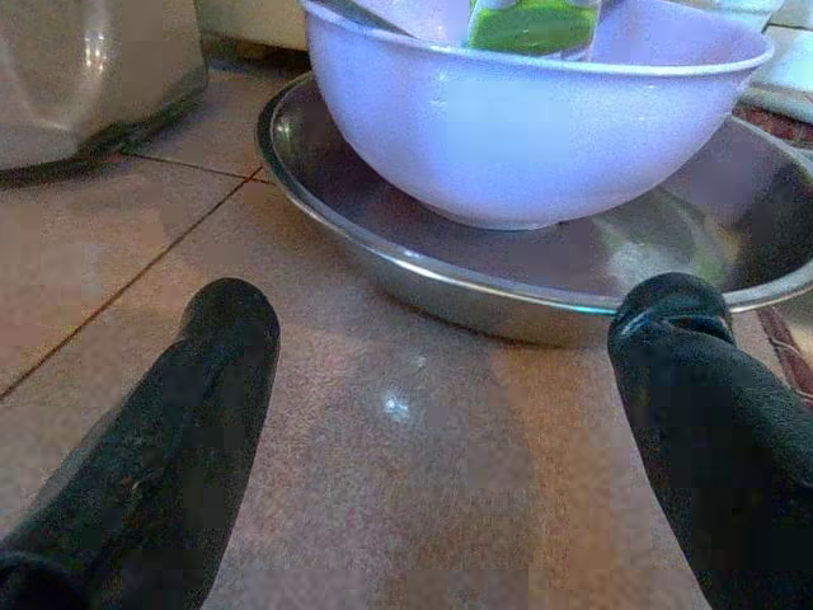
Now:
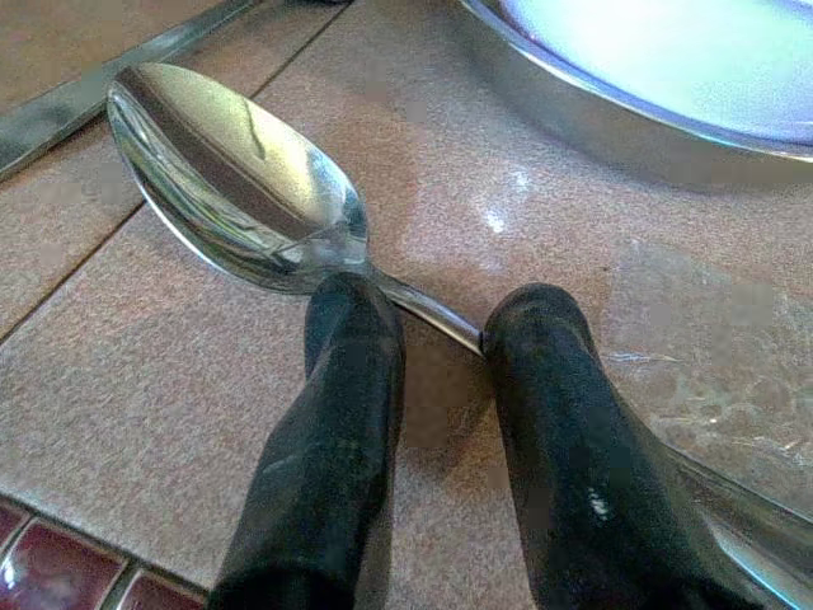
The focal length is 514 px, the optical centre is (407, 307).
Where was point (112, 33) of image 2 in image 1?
out of view
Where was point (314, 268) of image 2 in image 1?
out of view
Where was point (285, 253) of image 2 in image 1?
out of view
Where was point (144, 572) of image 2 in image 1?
out of view
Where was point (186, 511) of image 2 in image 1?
out of view
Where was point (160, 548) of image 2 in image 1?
out of view
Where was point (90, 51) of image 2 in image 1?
out of view
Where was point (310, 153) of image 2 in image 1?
out of view
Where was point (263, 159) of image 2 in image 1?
out of view
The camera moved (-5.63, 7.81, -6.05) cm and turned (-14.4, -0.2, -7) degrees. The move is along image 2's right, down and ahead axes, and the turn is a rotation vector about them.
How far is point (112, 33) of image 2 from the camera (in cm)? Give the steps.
In image 1: out of view, so can't triangulate
Depth ≈ 15.7 cm
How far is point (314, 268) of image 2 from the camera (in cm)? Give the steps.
In image 1: out of view, so can't triangulate
Depth ≈ 11.4 cm
